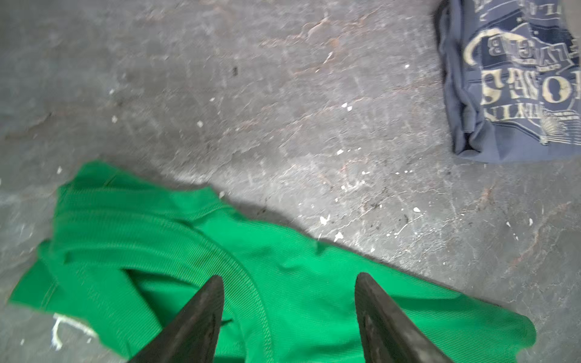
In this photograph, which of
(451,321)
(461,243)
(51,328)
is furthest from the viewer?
(461,243)

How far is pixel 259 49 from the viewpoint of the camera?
8.87 inches

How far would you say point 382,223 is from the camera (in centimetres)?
24.2

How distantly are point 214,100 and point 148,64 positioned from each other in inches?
2.66

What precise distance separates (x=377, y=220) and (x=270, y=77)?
19.7 centimetres

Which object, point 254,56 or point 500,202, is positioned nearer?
point 254,56

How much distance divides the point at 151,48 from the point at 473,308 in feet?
1.48

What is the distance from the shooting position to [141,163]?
188mm

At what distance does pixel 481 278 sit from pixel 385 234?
0.16 meters

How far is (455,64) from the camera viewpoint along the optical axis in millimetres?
271

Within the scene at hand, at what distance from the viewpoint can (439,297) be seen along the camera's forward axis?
0.803ft

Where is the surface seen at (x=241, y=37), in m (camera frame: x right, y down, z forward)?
(-0.052, -0.140, 0.222)

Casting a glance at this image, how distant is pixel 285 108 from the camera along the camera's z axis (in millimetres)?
226

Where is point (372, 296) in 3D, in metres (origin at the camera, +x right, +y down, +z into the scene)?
(0.031, 0.042, 0.074)

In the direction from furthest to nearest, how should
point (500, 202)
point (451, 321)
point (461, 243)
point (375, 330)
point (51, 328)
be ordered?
point (500, 202)
point (461, 243)
point (451, 321)
point (51, 328)
point (375, 330)

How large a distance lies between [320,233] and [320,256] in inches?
0.90

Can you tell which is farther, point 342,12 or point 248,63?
point 342,12

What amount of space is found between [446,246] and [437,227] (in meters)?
0.03

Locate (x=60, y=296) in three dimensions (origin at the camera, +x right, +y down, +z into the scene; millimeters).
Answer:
(-180, 90, 160)

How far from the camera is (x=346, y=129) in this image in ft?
0.79

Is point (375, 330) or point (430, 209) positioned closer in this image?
point (375, 330)

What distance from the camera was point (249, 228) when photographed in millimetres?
190

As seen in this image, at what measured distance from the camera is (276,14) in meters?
0.23
